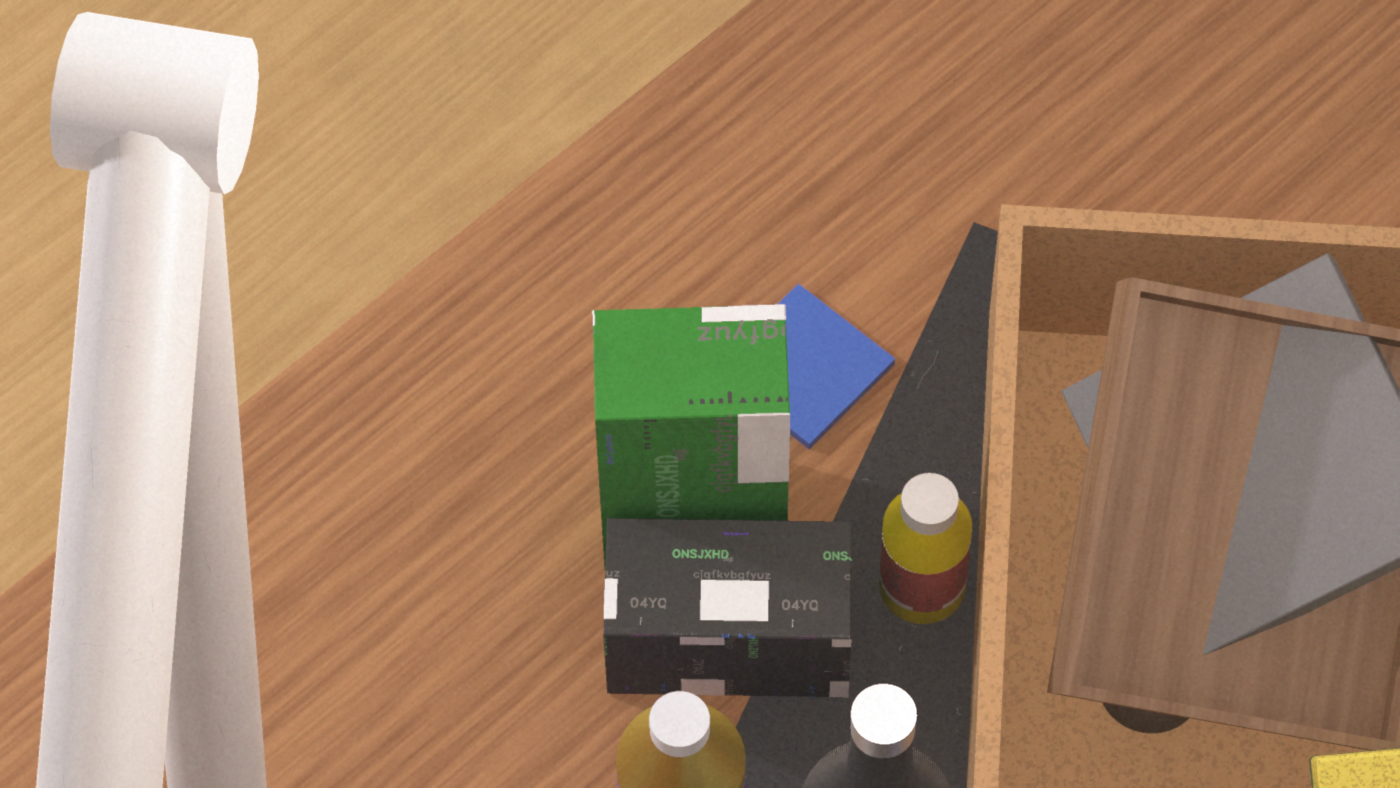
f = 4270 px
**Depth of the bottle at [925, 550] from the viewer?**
The bottle at [925, 550] sits about 2.26 m away.

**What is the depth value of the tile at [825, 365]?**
Roughly 2.40 m from the viewpoint.

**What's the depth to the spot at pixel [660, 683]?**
2.30 m or so.

